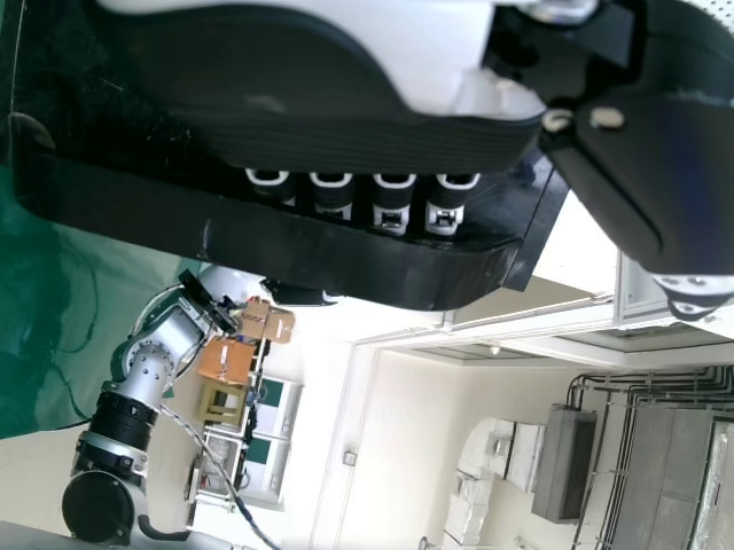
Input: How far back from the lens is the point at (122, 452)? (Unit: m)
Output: 0.321
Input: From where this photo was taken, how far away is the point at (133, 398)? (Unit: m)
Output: 0.347
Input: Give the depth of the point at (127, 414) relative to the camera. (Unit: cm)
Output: 34.0
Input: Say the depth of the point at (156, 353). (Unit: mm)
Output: 374
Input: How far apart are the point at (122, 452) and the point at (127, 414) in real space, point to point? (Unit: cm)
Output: 3.4
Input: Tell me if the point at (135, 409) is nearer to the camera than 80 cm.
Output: Yes.
